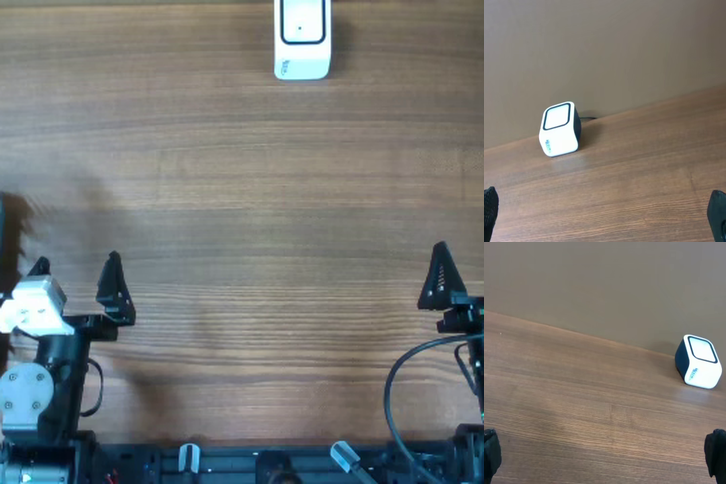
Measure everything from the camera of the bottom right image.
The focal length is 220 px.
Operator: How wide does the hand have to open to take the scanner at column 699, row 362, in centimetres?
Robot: 12.0
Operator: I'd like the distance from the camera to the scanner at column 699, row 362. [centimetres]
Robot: 51.1
